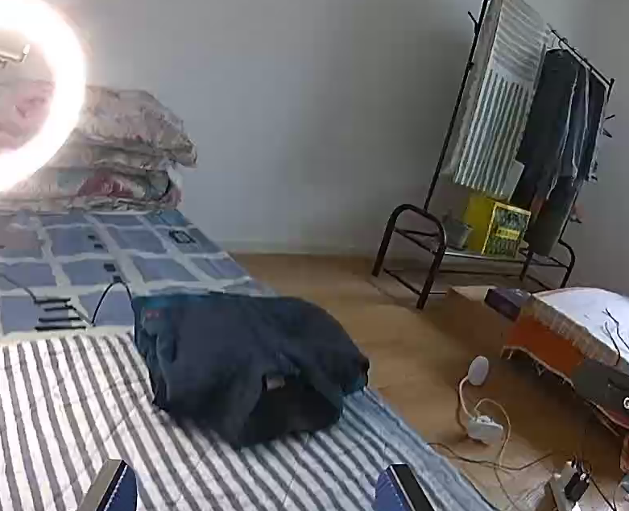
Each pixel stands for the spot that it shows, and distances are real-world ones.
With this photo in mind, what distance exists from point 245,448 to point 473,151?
6.439ft

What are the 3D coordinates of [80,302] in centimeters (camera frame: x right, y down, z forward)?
(-40.3, 7.2, 79.2)

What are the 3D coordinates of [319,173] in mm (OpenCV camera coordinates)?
(25, -347, 2084)

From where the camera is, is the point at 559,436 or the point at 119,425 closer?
the point at 119,425

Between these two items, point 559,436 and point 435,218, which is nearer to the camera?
point 559,436

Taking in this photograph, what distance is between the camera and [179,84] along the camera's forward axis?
1585 millimetres

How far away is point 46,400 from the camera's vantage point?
20.71 inches

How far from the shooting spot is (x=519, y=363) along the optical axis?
74.36 inches

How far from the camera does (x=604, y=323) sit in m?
1.797

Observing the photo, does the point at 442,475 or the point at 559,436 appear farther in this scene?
the point at 559,436

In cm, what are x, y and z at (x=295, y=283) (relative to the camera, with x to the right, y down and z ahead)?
(-7.9, 11.3, 202.5)

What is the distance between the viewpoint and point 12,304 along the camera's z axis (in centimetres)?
72.2

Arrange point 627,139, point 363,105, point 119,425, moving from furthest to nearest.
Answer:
point 627,139 > point 363,105 > point 119,425

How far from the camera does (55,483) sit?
16.47 inches

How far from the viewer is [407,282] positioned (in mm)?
2392

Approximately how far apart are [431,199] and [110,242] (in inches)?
65.50

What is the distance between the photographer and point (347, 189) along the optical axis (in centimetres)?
220.2

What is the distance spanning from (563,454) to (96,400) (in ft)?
4.613

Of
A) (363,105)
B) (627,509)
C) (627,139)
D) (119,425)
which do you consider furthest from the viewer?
(627,139)

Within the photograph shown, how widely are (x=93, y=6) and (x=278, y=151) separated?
902 mm

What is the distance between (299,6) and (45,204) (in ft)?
3.863

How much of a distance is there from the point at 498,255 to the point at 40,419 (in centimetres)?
245.0

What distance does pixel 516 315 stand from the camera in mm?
1970
